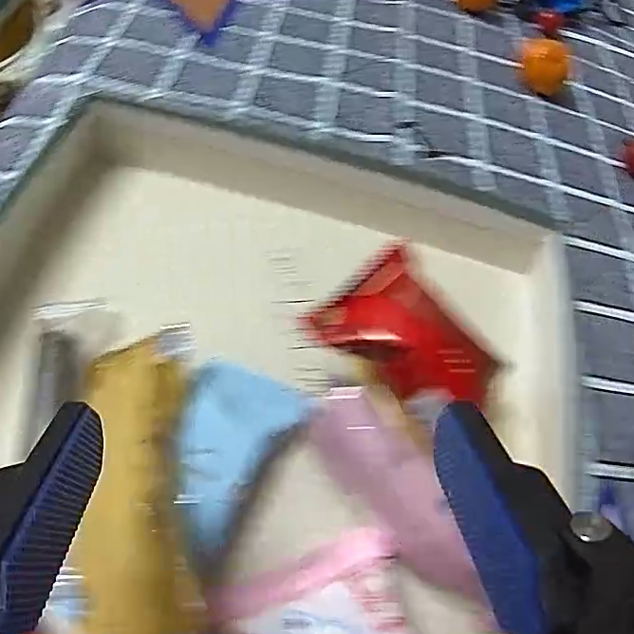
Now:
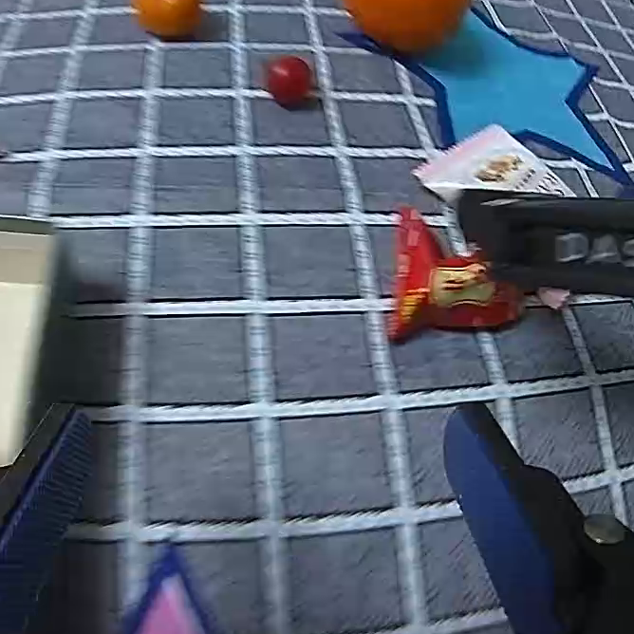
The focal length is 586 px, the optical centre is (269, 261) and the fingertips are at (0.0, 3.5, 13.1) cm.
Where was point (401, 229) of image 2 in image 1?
out of view
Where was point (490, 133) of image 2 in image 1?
out of view
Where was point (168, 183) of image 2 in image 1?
[573, 214]
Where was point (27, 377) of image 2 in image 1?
[564, 346]
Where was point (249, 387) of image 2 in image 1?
out of view
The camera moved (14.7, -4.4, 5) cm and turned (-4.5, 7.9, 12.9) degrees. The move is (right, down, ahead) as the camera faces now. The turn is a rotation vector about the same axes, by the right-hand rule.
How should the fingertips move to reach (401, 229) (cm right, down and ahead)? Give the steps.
Same point in image 1: out of view, so can't triangulate
Depth ≈ 20.4 cm
Right of the camera = (x − centre x) × depth / focal length = (401 − 269) × 20.4 / 586 = 4.6 cm
Down from the camera = (y − centre y) × depth / focal length = (229 − 261) × 20.4 / 586 = -1.1 cm
From the fingertips = (right, down, depth) − fingertips = (4.6, -1.1, 20.4) − (0.0, 3.5, 13.1) = (4.6, -4.6, 7.3) cm
Is that point where the fingertips would close? no
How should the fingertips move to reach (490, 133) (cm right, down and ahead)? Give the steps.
Same point in image 1: out of view, so can't triangulate
Depth ≈ 25.2 cm
Right of the camera ≈ 10.2 cm
Down from the camera ≈ -5.9 cm
From the fingertips = (right, down, depth) − fingertips = (10.2, -5.9, 25.2) − (0.0, 3.5, 13.1) = (10.2, -9.4, 12.1) cm
Is that point where the fingertips would close? no
